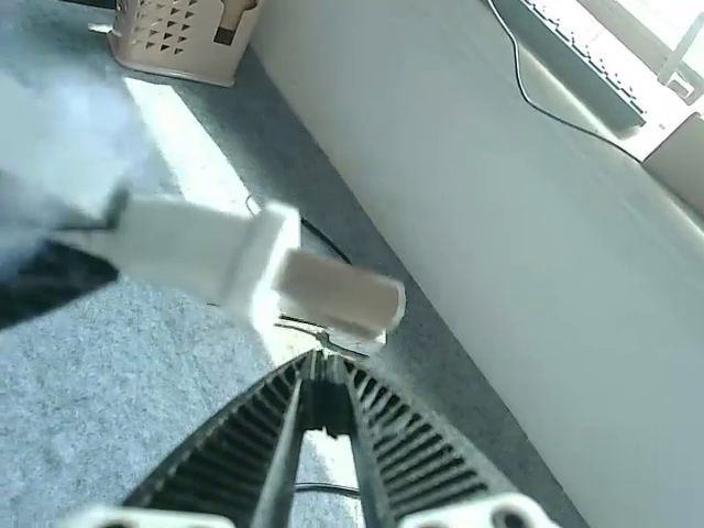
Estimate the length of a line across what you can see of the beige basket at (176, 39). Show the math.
Real span ~ 14.8 cm
Edge pixels: (109, 43), (246, 43)
Span in pixels = 246 - 109 = 137 px
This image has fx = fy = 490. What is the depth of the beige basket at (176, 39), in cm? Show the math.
Distance = focal length * real span / span in pixels = 490 * 14.8 / 137 = 52.9 cm
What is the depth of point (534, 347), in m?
0.49
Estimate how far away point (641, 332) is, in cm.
42.3
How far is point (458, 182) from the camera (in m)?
0.52
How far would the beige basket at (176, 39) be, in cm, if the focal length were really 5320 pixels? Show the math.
Distance = focal length * real span / span in pixels = 5320 * 14.8 / 137 = 574.7 cm
